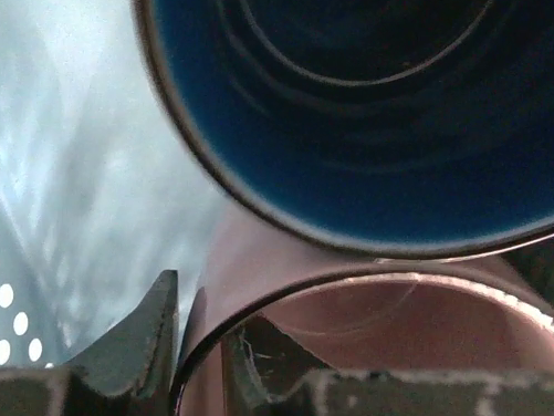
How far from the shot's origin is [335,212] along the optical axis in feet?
0.30

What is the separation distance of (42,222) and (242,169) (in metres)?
0.13

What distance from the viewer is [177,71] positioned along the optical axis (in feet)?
0.24

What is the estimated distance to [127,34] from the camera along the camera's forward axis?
5.75 inches

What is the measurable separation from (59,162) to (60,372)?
0.499ft

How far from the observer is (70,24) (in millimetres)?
143

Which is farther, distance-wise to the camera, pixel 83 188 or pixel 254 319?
pixel 83 188

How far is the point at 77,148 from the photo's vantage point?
16.4 centimetres

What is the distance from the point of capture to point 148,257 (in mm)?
188

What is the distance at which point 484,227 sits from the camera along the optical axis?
0.294 ft

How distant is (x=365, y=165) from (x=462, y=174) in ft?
0.07

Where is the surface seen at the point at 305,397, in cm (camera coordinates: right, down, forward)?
(0.2, 1.3, 3.4)

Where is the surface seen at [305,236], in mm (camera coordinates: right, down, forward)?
(5, 5, 86)

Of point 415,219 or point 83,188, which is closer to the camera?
point 415,219

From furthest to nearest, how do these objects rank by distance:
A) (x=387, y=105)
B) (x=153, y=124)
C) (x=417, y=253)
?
(x=153, y=124) → (x=387, y=105) → (x=417, y=253)

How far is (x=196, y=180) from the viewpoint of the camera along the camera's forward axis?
17.2 centimetres

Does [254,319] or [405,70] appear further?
[405,70]

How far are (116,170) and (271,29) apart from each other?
7.4cm

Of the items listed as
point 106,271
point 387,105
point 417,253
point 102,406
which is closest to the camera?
point 102,406

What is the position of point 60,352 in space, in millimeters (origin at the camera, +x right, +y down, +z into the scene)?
(-98, 65, 201)

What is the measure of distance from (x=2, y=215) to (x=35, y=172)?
24 millimetres

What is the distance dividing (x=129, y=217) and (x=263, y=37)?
3.29 inches

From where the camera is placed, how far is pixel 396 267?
0.303 feet
